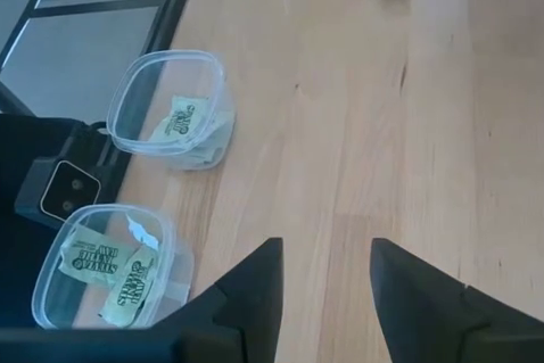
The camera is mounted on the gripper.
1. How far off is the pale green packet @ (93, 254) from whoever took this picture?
24.7 centimeters.
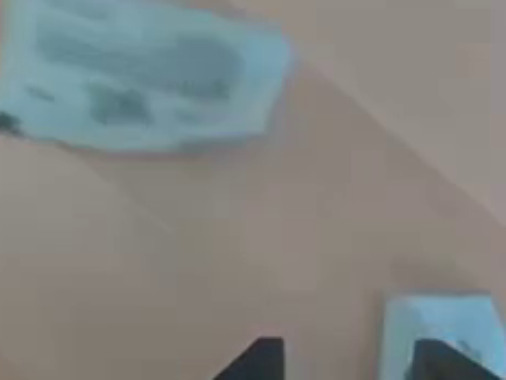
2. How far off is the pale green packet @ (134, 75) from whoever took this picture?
14.3 centimeters.
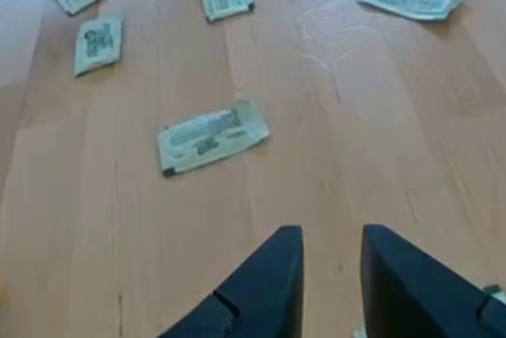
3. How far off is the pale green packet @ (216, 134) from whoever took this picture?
30.7 centimeters.
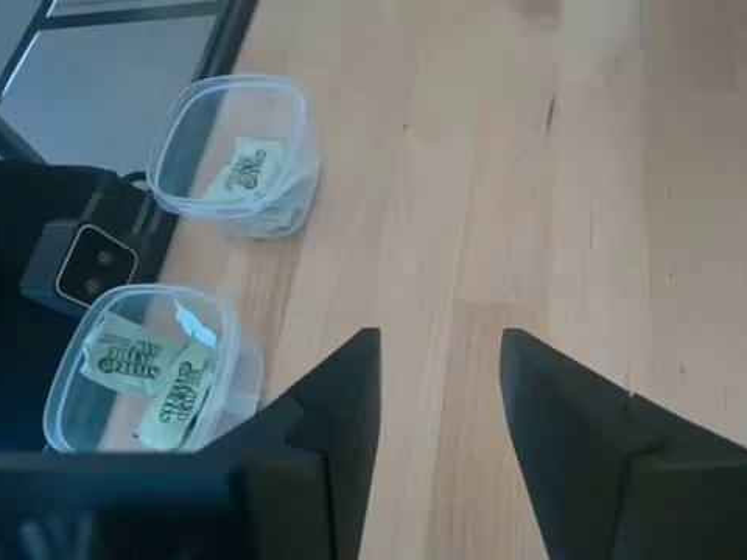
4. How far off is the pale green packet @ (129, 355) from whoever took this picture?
24.9 centimeters.
